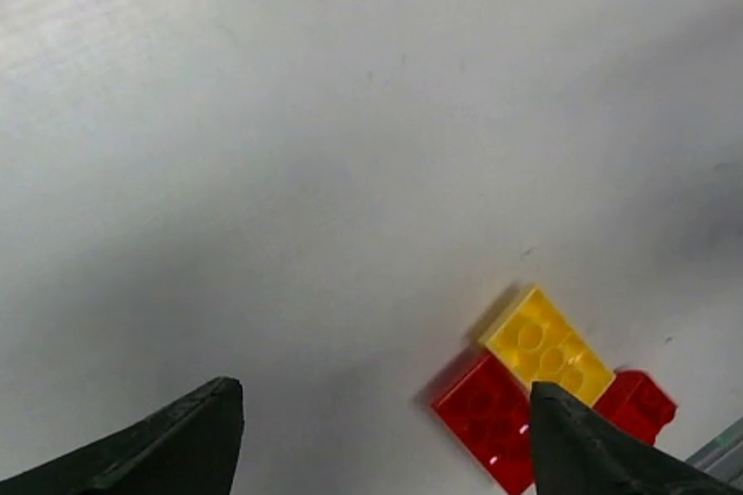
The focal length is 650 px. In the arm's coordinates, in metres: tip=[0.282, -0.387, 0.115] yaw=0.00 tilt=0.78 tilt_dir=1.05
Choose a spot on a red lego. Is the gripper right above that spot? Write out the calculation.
Red lego: at (486, 410)
Spot straight below the gripper: (274, 312)
Offset right in the image: about 0.078 m
Offset up in the image: about -0.043 m
Image right, in the arm's axes = (cos(yaw), sin(yaw)) = (cos(0.00), sin(0.00)) = (1.000, 0.000)
Image up, in the arm's axes = (-sin(yaw), cos(yaw)) = (0.000, 1.000)
Move = offset right * image right + offset up * image up = 0.078 * (1.000, 0.000) + (-0.043) * (0.000, 1.000) = (0.078, -0.043) m
New position = tip + move = (0.282, -0.387) + (0.078, -0.043) = (0.360, -0.430) m
Length of the move = sqrt(0.078^2 + (-0.043)^2) = 0.089 m
Lined up (within 0.02 m)? 0.089 >= 0.02, so no
